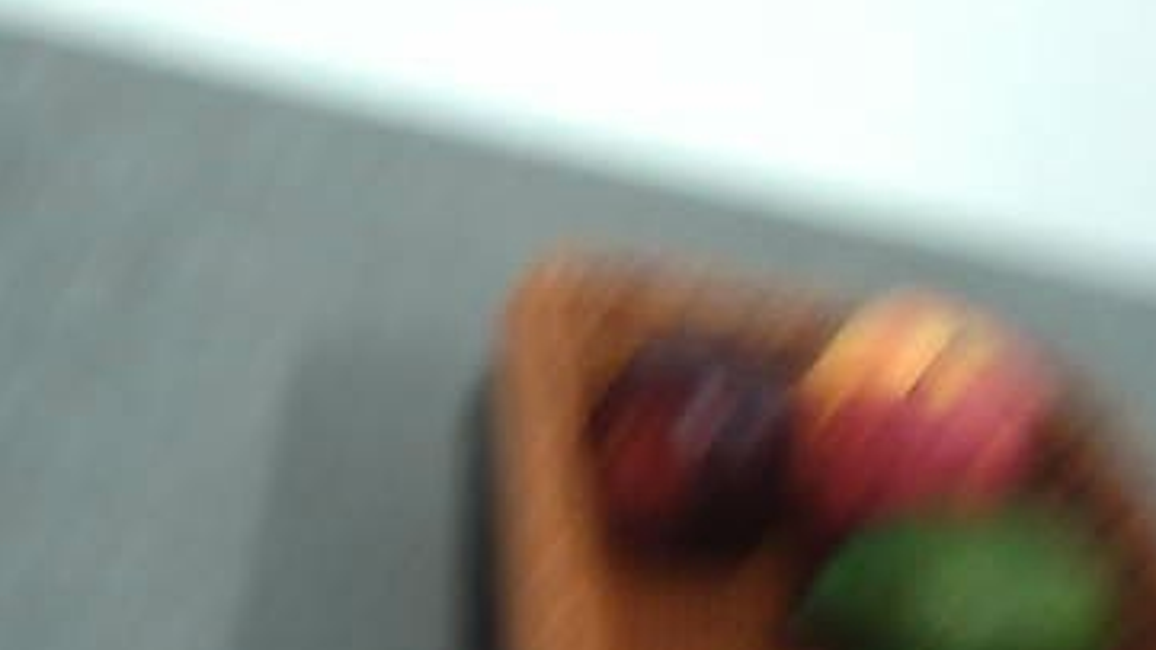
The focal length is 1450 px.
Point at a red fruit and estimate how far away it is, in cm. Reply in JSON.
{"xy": [693, 421], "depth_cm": 40.4}
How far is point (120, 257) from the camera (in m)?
0.551
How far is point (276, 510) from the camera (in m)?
0.430
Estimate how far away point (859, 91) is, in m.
0.746
